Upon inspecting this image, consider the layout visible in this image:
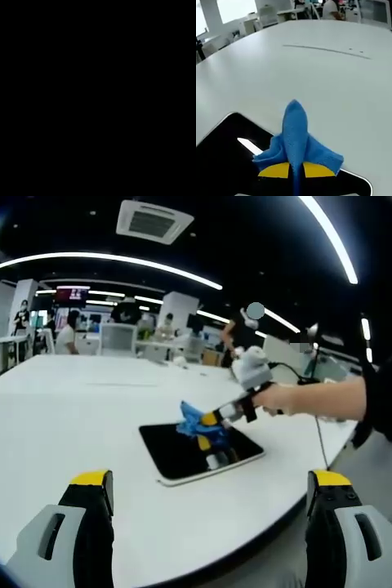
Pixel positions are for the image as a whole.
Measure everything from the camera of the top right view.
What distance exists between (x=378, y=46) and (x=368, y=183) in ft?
1.445

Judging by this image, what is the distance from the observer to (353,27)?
0.610 meters

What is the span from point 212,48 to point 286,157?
214.6 centimetres

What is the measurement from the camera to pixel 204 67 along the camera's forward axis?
465 millimetres

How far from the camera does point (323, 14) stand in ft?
5.387

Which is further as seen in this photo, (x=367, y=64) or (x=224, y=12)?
(x=224, y=12)

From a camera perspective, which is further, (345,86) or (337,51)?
(337,51)

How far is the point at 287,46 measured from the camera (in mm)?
424

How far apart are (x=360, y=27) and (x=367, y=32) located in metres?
0.103

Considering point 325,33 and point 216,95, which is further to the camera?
point 325,33

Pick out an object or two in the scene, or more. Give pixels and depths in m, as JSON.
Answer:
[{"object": "table", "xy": [381, 95], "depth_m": 0.190}, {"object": "blue cleaning cloth", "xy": [296, 136], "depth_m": 0.117}]

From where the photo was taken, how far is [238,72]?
33.3 centimetres

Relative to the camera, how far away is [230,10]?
3655 mm

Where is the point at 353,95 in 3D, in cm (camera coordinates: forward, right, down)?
(20.0, 9.8, -0.4)

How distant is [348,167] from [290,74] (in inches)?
8.33

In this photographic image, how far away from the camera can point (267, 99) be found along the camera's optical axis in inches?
8.84

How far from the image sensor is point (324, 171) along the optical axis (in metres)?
0.083

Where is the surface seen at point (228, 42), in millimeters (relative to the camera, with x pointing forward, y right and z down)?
(4106, -2402, -2082)
